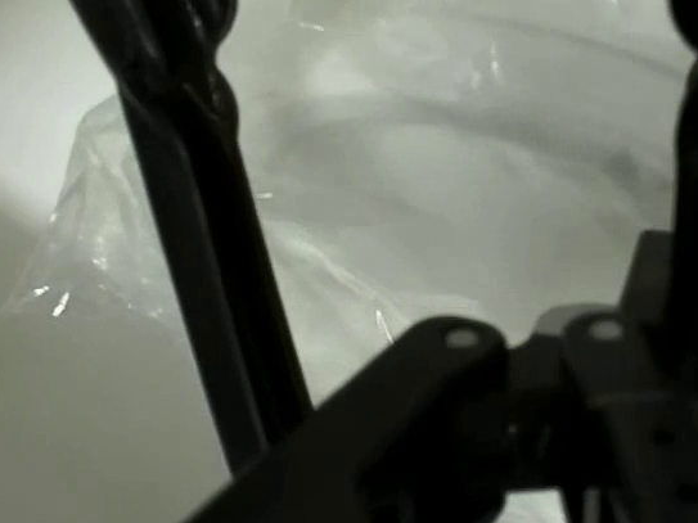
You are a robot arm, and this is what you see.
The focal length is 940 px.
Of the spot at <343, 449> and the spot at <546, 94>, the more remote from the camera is the spot at <546, 94>.
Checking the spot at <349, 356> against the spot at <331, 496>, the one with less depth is the spot at <331, 496>.
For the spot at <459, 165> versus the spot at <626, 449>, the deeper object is the spot at <459, 165>.
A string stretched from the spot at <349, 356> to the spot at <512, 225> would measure 12.3 cm.
